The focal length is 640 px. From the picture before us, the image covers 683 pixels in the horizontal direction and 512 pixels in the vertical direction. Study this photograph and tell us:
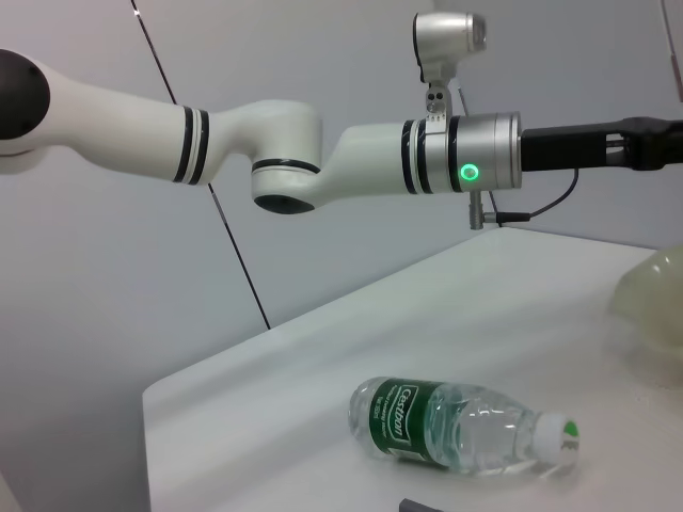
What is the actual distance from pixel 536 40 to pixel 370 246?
0.374 meters

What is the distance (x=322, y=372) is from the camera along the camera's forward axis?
736 millimetres

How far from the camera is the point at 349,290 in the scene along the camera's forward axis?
3.252ft

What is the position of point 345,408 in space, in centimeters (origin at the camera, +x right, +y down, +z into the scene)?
(-0.3, 14.8, 63.5)

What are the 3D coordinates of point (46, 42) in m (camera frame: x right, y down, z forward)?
(-0.375, -0.268, 0.809)

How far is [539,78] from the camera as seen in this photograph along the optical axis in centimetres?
80.7

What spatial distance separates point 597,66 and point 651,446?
0.438m

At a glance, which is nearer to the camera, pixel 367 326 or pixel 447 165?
pixel 447 165

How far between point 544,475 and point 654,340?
13.6cm

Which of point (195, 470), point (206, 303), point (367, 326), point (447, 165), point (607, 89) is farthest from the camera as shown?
point (206, 303)

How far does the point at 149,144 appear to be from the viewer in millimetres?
500

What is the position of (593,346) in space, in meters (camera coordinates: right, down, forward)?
(0.221, 0.080, 0.586)

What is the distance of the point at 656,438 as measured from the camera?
1.444 feet

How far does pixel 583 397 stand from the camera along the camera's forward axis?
20.35 inches

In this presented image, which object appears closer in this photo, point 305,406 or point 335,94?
point 305,406

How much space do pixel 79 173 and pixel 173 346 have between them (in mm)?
267

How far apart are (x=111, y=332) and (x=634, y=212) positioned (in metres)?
0.684

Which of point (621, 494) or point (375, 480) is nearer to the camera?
point (621, 494)

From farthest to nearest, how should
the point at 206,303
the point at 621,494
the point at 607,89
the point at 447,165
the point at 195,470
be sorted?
the point at 206,303
the point at 607,89
the point at 195,470
the point at 447,165
the point at 621,494

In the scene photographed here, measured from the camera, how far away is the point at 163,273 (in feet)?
2.961

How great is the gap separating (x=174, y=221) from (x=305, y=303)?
0.227 meters

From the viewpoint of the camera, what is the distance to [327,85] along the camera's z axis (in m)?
0.927

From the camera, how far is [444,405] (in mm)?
468
